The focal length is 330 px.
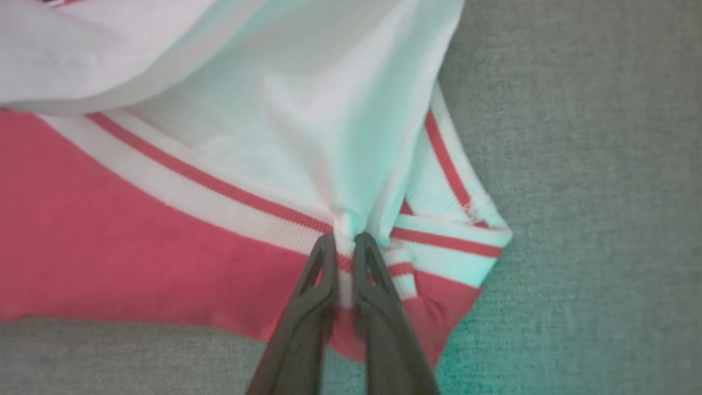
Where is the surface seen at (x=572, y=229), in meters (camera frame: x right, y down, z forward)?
(0.068, 0.010, 0.103)

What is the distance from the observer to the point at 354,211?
0.093m

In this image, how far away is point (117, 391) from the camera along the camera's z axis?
0.107m

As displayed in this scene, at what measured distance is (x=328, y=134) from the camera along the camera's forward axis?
0.289 feet

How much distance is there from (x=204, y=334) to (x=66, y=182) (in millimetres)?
68

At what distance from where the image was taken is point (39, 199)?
10.6 centimetres

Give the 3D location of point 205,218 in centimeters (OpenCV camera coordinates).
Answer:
(-4.5, 0.6, 10.3)

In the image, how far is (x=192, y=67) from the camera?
92 millimetres

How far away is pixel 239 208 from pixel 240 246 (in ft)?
0.038

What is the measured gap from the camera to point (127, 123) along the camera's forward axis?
10.5 cm

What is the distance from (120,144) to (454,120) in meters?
0.107

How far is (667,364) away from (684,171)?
60mm

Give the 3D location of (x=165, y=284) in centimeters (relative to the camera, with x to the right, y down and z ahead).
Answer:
(-5.7, 2.7, 10.0)

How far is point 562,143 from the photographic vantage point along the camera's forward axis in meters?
0.105

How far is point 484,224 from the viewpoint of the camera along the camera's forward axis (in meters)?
0.098

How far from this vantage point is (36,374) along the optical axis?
109 mm

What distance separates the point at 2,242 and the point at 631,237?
0.672ft

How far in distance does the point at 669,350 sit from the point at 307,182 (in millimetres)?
123
